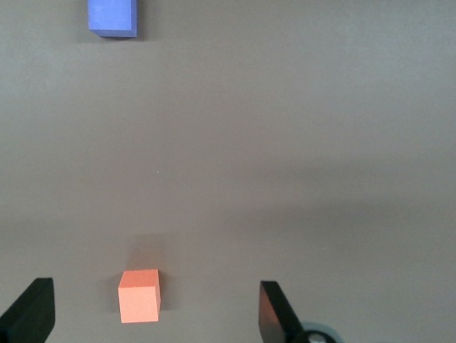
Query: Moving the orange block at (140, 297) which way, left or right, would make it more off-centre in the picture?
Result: Left.
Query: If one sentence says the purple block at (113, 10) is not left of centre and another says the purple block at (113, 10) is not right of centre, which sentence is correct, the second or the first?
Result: The second.
